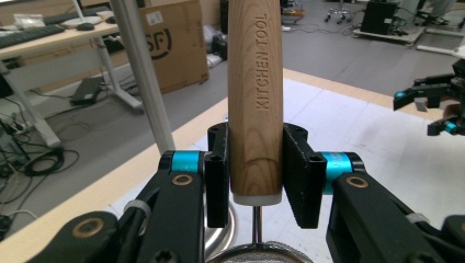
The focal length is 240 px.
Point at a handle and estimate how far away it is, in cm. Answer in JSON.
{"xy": [253, 30], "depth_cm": 9.0}
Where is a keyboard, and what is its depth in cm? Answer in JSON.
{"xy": [30, 34], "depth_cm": 123.2}
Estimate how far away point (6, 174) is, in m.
1.316
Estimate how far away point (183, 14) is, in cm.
179.4
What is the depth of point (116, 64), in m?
2.459
